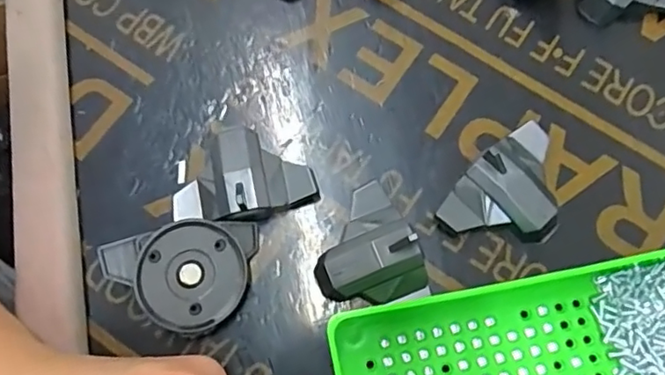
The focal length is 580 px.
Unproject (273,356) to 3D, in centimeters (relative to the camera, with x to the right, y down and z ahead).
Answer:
(-2.4, 6.8, 23.4)

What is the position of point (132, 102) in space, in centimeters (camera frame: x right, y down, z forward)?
(-9.2, -3.9, 26.4)

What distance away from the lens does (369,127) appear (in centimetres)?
26.0

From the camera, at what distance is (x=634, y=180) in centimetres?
25.1

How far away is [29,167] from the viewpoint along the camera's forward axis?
25.2cm

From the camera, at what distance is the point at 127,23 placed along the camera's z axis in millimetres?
274

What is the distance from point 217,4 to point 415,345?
0.600ft

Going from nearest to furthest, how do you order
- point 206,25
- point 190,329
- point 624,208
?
point 190,329, point 624,208, point 206,25

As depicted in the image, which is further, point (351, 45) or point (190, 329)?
point (351, 45)

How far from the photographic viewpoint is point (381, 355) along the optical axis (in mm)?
223

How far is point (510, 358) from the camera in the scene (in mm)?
222

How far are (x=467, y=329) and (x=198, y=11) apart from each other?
19.0 cm

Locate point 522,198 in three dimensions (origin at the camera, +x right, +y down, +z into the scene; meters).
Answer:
(0.078, 0.005, 0.238)

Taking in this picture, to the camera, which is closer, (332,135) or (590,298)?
(590,298)

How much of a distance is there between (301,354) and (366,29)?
150 mm

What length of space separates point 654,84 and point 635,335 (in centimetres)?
11.7

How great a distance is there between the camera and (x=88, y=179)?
0.255 metres

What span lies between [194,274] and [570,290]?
5.85 inches

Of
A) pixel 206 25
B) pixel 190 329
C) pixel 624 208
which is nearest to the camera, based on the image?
pixel 190 329

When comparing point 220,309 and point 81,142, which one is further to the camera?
point 81,142

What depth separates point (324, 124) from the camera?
261 mm

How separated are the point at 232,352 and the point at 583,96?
19.1 cm

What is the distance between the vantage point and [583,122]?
25.8 cm
